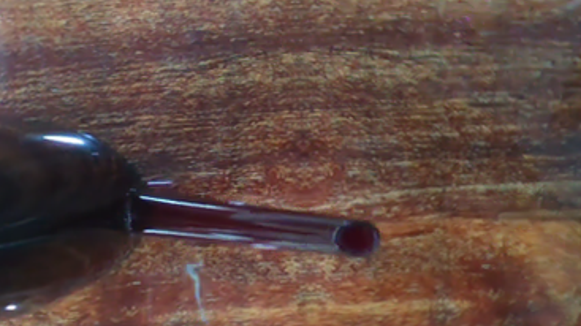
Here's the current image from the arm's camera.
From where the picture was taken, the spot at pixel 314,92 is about 432 millimetres away.
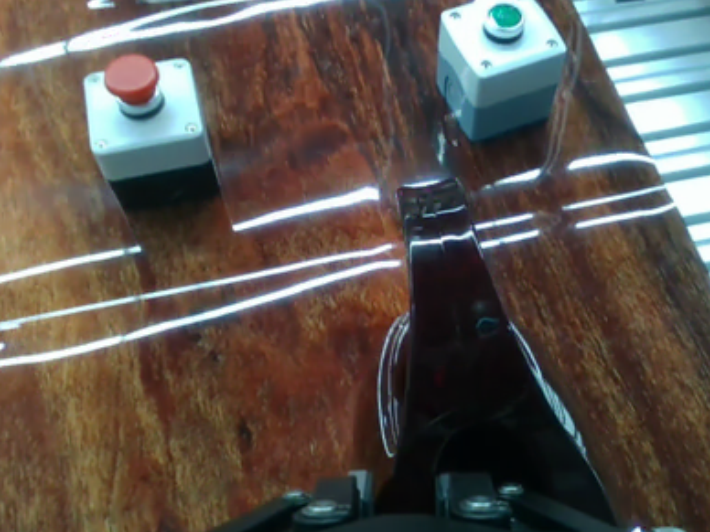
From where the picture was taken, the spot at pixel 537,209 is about 601 millimetres away.
